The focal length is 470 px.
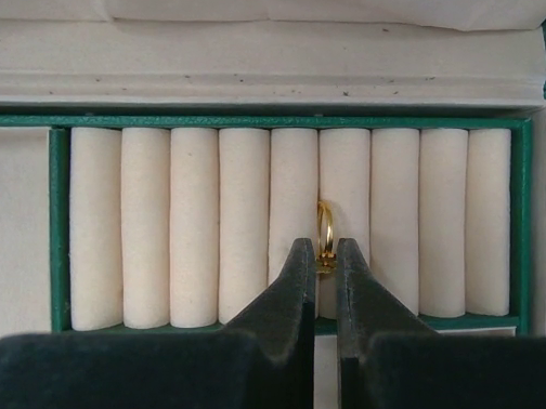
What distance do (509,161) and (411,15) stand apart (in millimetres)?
57

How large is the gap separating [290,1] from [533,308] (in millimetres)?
122

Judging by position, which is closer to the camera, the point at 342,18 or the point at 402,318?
the point at 402,318

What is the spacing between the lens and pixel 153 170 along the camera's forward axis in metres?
0.15

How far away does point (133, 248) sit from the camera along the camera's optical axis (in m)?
0.15

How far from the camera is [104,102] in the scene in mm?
144

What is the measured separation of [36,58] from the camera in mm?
145

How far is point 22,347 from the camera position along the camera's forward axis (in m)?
0.04

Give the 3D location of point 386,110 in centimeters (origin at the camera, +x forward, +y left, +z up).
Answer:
(14.6, -3.6, 3.0)

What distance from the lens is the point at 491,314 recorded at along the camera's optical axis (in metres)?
0.15

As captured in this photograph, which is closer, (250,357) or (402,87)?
(250,357)

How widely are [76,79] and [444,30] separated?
0.11m

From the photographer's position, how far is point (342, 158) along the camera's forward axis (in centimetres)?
14.8

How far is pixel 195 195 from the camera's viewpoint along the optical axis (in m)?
0.15

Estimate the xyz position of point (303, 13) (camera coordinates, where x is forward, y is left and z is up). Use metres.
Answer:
(0.133, -0.009, 0.054)

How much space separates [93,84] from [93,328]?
0.07m
